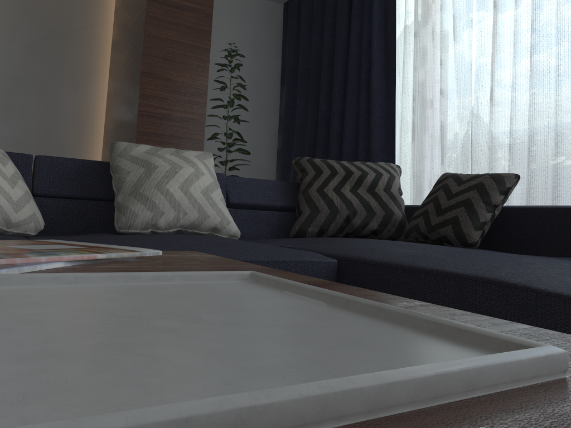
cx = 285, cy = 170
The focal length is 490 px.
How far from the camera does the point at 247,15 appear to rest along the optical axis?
4.74m

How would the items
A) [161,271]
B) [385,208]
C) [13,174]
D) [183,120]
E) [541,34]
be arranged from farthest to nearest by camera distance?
[183,120], [541,34], [385,208], [13,174], [161,271]

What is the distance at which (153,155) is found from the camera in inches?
78.9

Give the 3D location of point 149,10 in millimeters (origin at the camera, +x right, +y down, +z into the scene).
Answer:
(-878, -1026, 3172)

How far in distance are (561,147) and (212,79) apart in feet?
9.75

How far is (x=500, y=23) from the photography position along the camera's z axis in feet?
9.30

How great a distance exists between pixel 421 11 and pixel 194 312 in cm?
347

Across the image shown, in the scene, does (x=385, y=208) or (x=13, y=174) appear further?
(x=385, y=208)

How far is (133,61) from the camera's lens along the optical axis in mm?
3329

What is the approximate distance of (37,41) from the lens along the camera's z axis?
3879mm

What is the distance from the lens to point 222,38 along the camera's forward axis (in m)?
4.58

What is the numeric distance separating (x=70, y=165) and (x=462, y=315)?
1911mm

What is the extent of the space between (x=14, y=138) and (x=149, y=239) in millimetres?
2827

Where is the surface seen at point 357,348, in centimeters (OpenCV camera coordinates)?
(3, 8, 23)

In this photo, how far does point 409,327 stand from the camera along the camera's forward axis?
0.29 m

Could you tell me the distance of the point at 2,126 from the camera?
372cm

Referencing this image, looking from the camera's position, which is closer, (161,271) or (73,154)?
(161,271)

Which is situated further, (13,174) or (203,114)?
(203,114)

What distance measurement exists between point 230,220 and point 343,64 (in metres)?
2.39

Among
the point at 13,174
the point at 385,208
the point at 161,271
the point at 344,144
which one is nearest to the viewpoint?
the point at 161,271

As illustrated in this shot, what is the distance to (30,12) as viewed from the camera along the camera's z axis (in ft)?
12.7

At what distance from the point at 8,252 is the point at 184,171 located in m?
1.48

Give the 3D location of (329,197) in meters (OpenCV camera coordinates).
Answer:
(0.21, 0.13, 2.38)
